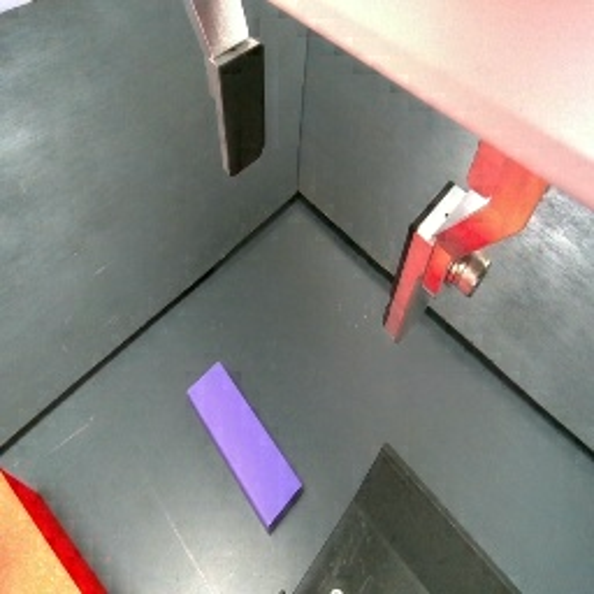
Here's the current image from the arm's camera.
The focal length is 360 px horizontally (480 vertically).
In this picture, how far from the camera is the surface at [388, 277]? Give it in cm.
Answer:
36.8 cm
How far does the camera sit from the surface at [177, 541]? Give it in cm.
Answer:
25.4 cm
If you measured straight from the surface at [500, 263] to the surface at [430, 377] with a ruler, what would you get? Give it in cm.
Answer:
9.4 cm
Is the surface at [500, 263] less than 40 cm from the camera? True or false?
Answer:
true
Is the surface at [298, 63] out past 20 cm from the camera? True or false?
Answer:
true
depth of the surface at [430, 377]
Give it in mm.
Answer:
313 mm
